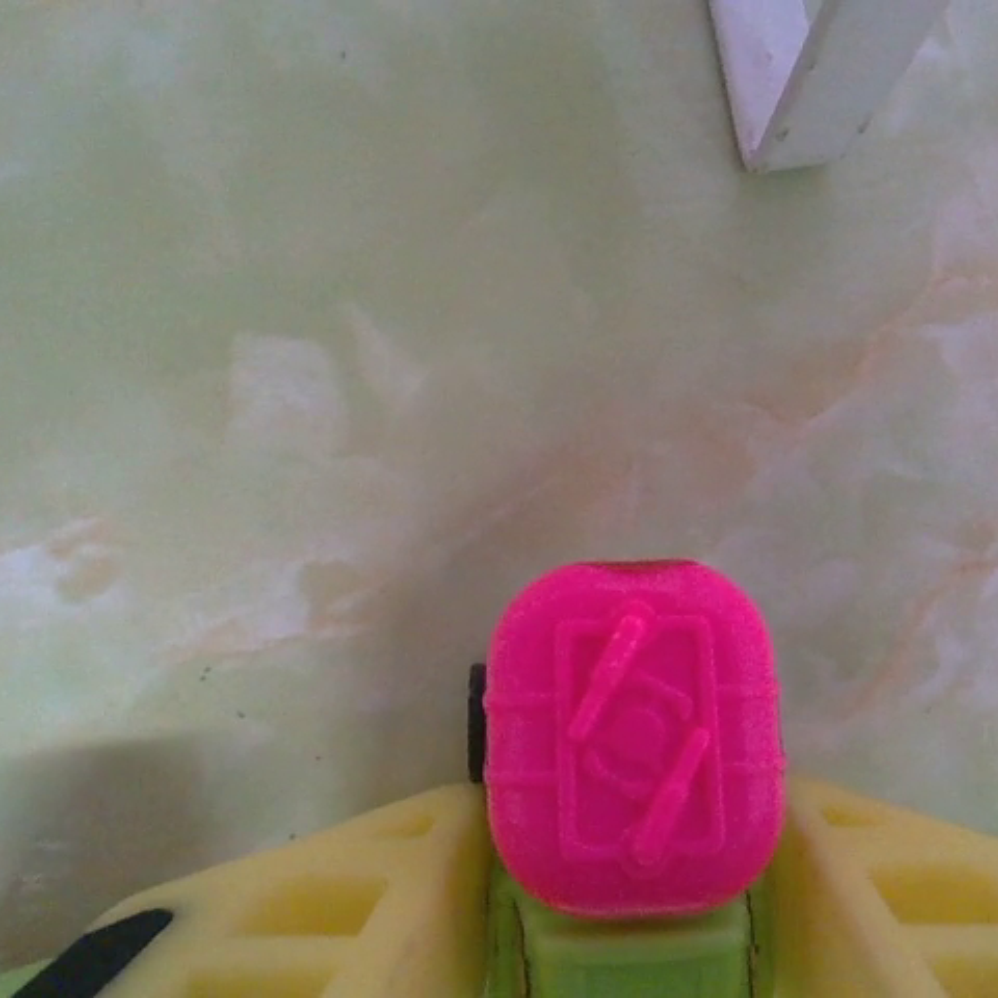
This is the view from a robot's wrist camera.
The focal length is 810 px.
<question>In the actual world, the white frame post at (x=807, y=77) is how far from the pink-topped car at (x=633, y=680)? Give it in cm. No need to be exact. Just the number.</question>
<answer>6</answer>
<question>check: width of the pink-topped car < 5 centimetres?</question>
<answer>yep</answer>
